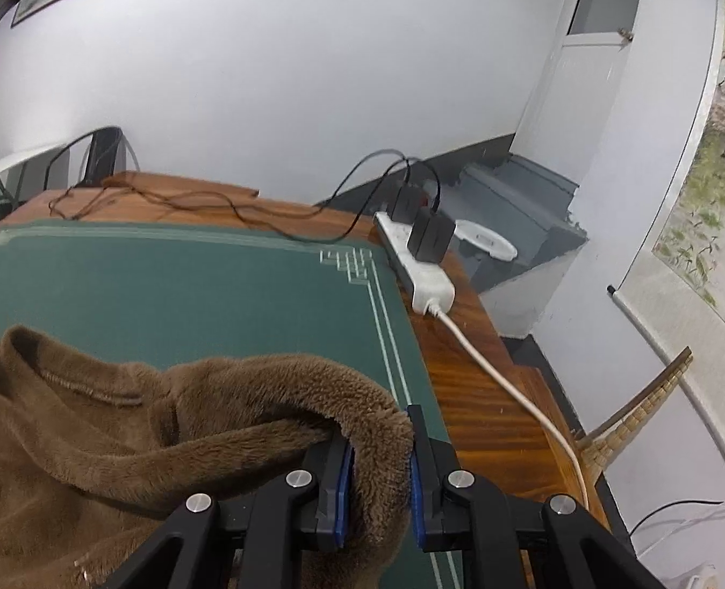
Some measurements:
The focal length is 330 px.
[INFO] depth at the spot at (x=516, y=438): 10.5 inches.
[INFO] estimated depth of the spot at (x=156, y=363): 9.6 inches.
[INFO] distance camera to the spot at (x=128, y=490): 4.1 inches.
